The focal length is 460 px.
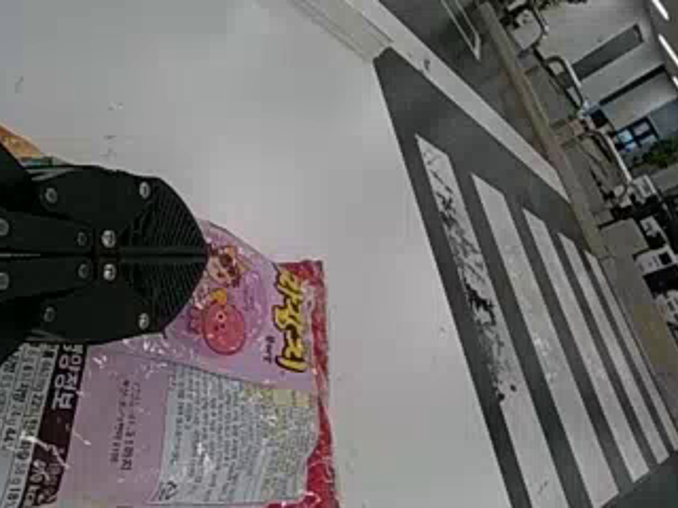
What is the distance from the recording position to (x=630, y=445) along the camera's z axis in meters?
3.44

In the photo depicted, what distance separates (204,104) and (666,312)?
908.3 centimetres

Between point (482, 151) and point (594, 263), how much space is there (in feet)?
8.50

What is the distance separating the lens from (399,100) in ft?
9.62

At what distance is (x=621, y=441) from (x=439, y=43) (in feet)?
12.42

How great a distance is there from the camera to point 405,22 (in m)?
3.88

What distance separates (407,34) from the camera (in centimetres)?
378.3

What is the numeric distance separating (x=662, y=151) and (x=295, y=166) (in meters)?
15.09

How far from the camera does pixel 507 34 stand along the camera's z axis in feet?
24.47

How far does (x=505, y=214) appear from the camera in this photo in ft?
11.76

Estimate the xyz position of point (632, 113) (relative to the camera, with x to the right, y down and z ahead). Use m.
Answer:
(8.269, -3.975, 12.755)

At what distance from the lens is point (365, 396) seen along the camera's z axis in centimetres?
36.9

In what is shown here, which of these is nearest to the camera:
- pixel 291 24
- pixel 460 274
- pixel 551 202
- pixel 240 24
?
pixel 240 24

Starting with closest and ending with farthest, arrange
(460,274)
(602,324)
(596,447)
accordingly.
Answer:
(460,274), (596,447), (602,324)

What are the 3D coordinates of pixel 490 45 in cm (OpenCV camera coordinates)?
(225.1, -310.5, 676.5)

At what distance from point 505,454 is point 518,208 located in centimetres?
245.5

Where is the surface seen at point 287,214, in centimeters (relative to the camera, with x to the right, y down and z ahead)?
(-4.4, -3.4, 39.7)

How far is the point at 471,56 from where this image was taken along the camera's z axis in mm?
5417

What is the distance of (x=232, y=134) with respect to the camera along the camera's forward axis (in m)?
0.39

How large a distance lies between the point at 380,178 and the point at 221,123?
22.6 centimetres

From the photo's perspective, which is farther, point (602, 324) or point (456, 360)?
point (602, 324)

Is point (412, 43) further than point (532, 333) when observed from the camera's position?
Yes

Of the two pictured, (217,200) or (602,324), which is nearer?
(217,200)
